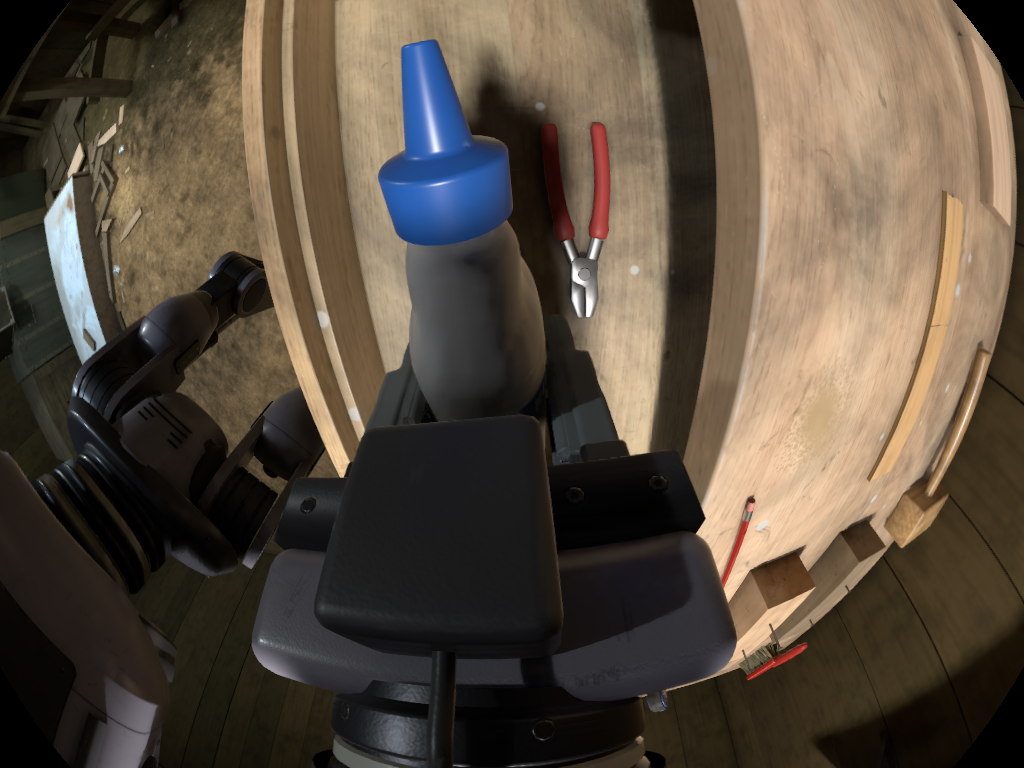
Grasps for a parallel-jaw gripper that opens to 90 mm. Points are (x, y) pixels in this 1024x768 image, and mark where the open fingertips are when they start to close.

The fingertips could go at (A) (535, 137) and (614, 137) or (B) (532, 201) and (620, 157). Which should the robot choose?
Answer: B

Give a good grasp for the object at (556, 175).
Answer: [[531, 176], [608, 246]]

